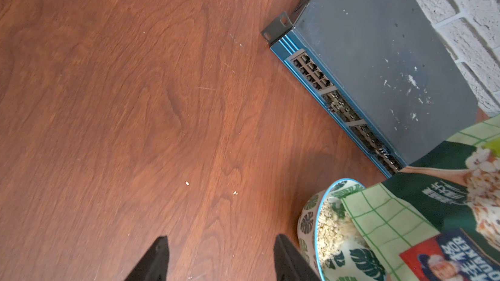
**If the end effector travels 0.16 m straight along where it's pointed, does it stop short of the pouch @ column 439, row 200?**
No

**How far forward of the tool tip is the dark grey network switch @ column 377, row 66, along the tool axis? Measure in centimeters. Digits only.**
24.0

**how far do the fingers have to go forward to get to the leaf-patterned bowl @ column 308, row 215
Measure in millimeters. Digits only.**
94

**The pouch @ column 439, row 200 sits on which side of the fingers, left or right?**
right

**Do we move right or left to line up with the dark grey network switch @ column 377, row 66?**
right

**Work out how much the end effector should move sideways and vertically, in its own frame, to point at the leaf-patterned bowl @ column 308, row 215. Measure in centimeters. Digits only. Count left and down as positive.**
[-9.2, 9.2]

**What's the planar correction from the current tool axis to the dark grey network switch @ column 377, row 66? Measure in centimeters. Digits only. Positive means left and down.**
[-22.6, -2.8]

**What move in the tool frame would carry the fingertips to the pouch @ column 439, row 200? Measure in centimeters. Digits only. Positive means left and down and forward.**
[-19.1, 4.7, 7.0]

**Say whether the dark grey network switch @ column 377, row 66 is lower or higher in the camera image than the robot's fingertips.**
Higher

